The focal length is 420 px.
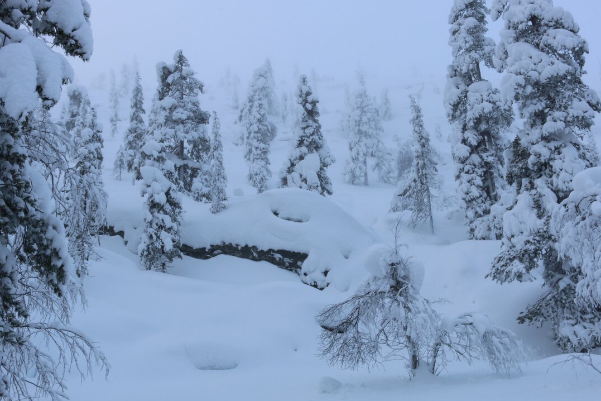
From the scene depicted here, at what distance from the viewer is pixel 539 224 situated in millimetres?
13458

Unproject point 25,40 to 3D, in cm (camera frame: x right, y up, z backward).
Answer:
(-343, 199, -529)

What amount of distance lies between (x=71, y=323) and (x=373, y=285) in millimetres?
9459

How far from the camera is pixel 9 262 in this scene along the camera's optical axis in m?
5.61

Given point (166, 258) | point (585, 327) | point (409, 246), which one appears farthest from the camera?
point (409, 246)

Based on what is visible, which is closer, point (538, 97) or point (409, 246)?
point (538, 97)

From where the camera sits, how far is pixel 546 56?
45.6 feet

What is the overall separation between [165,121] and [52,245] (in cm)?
1904

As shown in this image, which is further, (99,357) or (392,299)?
(392,299)

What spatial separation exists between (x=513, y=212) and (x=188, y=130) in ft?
57.4

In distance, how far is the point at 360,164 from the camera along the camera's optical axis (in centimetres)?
5599

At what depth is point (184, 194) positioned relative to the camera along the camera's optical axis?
2810cm

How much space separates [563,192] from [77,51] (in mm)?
14170

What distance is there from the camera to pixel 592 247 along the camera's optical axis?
9.01 meters

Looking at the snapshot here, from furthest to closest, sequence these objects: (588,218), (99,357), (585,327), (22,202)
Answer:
(585,327) > (588,218) > (99,357) > (22,202)

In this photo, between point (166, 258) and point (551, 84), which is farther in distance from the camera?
point (166, 258)

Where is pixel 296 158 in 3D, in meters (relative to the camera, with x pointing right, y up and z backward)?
(-0.27, 3.02, -30.11)

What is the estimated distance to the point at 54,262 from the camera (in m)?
5.66

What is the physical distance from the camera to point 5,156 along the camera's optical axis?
545 cm

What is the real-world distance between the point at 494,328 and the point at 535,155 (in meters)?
7.10

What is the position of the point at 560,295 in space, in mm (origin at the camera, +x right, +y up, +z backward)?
(8588, -3140, -13799)

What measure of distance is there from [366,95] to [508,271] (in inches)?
2089

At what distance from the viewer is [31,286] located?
21.3 feet
